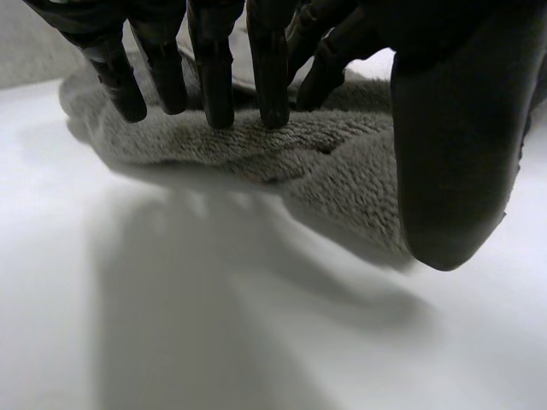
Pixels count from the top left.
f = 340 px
[request] Camera-to-spot at column 497, row 378 range?
[reply] 16.0 centimetres
[request] Camera-to-spot at column 280, row 366 range?
[reply] 16.3 centimetres
[request] Camera-to-spot at column 220, row 331 range?
[reply] 17.6 centimetres
[request] Camera-to-spot at column 512, row 333 range?
[reply] 17.7 centimetres
[request] Camera-to-spot at column 449, row 305 range?
[reply] 18.9 centimetres
[request] Camera-to-spot at column 393, row 367 range?
[reply] 16.3 centimetres
[request] How far back from the lens is the spot at column 425, row 299?
[reply] 19.1 centimetres
